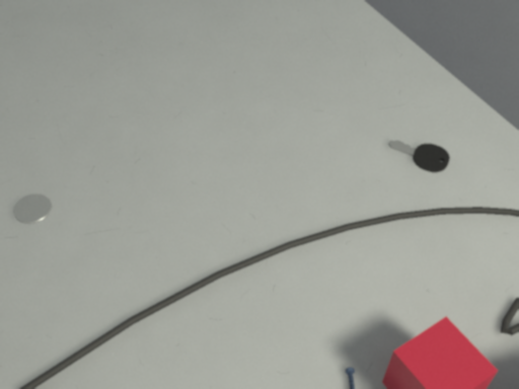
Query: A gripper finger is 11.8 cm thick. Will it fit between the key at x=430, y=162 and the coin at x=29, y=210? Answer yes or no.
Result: Yes.
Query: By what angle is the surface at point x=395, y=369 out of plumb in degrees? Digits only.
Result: 0
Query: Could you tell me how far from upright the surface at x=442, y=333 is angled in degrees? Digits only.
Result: 90
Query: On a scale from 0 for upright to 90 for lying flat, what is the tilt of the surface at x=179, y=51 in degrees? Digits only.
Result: 90
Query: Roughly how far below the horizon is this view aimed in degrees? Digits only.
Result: 50
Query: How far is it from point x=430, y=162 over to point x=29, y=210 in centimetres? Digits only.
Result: 27.8
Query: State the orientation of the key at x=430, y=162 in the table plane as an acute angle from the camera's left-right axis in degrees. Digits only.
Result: 28
